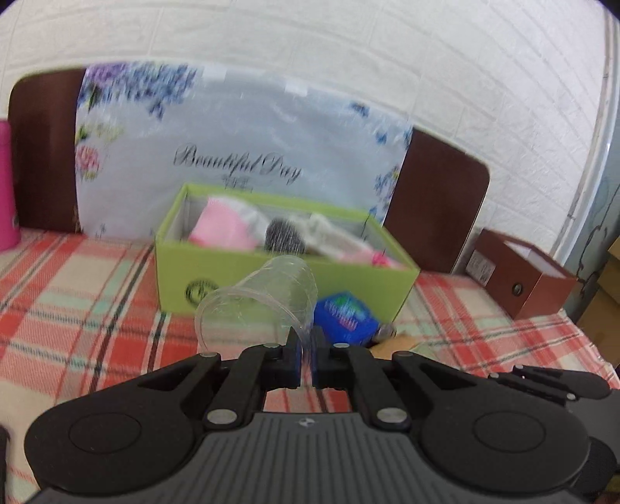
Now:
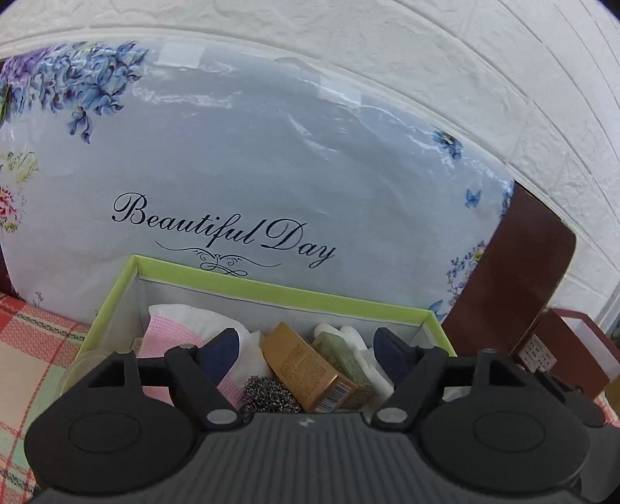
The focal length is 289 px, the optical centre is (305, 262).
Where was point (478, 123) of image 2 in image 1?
[383, 95]
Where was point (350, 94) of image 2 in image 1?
[301, 88]
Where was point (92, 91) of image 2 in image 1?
[164, 91]
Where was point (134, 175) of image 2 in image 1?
[189, 136]
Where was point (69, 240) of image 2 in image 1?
[140, 178]
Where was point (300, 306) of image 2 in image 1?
[284, 207]
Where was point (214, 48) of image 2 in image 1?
[231, 69]
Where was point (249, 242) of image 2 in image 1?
[253, 170]
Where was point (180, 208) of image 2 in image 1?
[215, 151]
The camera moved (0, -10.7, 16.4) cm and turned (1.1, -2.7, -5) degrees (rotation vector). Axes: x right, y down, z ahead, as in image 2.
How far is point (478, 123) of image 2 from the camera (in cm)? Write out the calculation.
Same point in image 1: (383, 95)
Lens distortion: too large to triangulate
Depth ≈ 20.0 cm
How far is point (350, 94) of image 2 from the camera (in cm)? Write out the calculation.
Same point in image 1: (301, 88)
Lens distortion: too large to triangulate
Depth ≈ 16.4 cm
